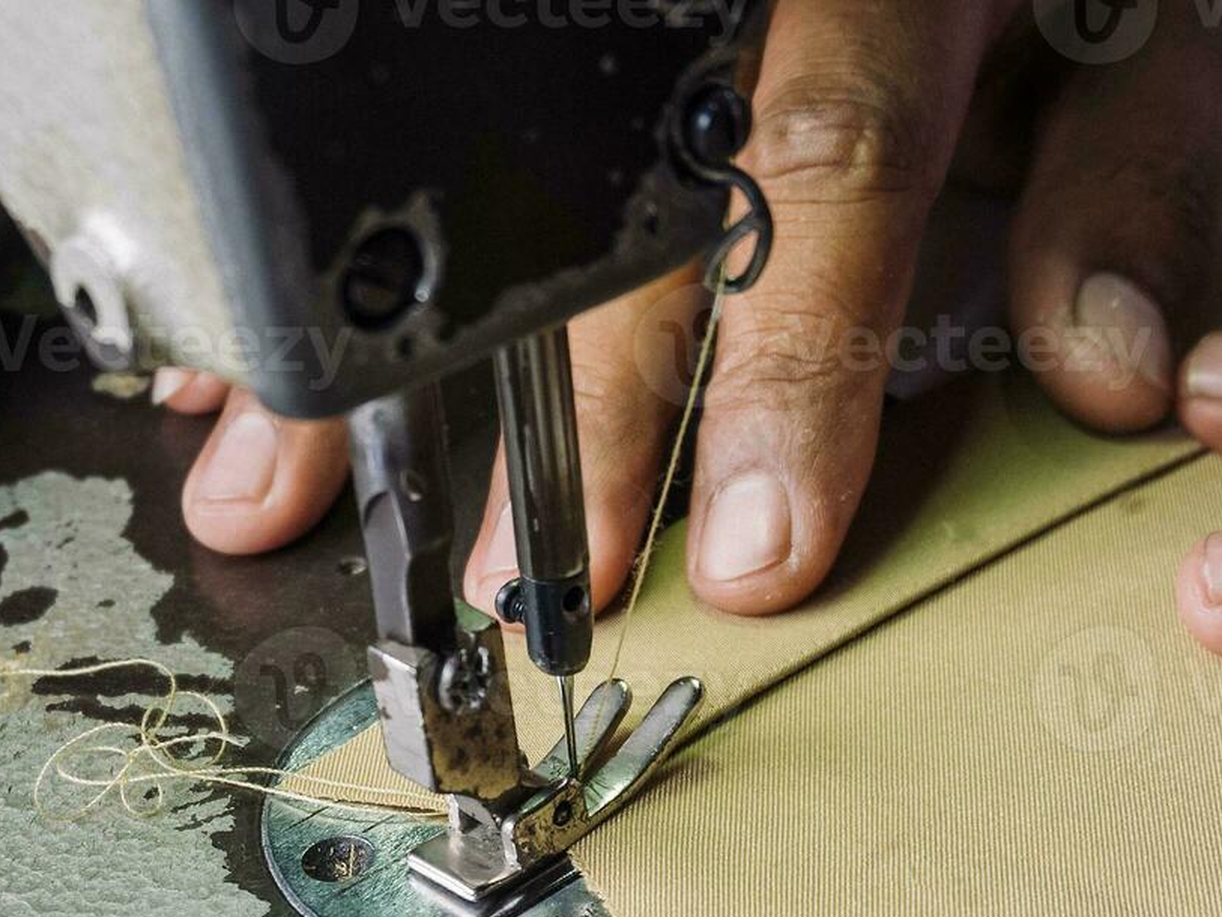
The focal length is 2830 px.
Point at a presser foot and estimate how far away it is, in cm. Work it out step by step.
Position in the image: (555, 795)
Edges: (433, 884), (699, 686)
Apparent span = sqrt((699 - 433)**2 + (884 - 686)**2) = 332 px
True span ~ 3.1 cm
Distance from the camera = focal length * true span / apparent span = 2830 * 3.1 / 332 = 26.4 cm
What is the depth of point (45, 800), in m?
0.276
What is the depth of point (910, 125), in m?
0.322
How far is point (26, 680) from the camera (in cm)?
29.4
